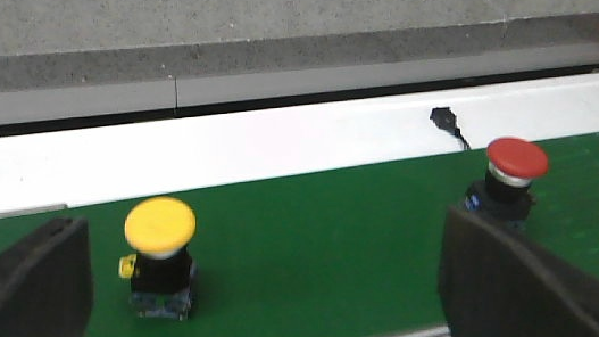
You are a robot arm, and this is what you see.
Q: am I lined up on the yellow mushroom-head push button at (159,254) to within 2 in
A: no
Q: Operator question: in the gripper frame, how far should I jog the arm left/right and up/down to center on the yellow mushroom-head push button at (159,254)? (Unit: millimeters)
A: left 57 and down 110
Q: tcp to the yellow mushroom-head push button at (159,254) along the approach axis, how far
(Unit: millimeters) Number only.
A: 177
